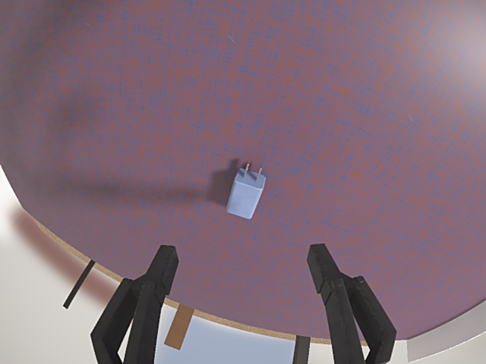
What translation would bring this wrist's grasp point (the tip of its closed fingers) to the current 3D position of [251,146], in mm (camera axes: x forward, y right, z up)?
(60, 8, 85)

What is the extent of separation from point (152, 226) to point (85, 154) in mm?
161

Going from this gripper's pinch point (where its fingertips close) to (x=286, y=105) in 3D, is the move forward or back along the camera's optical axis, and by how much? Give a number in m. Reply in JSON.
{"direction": "forward", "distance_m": 0.027}

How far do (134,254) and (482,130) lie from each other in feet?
2.066

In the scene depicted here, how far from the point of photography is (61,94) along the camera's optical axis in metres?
0.208

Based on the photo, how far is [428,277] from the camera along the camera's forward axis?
28.1cm

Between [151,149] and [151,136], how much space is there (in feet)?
0.061

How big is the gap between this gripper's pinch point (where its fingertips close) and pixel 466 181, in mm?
272

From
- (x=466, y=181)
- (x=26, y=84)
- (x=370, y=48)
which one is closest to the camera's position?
(x=370, y=48)

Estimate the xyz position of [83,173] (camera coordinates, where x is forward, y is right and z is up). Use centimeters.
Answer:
(29.8, -27.1, 1.5)

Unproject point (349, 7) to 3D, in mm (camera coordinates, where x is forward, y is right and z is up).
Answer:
(109, 78, 130)

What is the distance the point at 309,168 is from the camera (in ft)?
0.673

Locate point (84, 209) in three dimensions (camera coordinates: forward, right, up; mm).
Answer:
(377, -343, -60)

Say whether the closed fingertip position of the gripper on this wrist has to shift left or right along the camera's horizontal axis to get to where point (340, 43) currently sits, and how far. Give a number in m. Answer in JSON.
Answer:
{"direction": "right", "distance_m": 0.074}

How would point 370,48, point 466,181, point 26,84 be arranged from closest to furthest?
1. point 370,48
2. point 466,181
3. point 26,84

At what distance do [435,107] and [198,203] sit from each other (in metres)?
0.286

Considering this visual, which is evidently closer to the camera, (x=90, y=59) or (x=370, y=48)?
(x=370, y=48)

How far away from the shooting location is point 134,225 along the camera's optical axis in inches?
13.77

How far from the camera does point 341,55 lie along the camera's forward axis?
13.5cm

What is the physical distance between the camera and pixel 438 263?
0.826 ft

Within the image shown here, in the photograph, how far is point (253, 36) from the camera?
14.1cm

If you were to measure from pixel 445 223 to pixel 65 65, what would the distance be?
54.5 cm

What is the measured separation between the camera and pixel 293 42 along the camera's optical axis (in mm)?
139

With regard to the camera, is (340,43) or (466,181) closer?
(340,43)

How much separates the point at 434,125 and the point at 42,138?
57.0cm

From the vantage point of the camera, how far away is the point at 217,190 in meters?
0.250
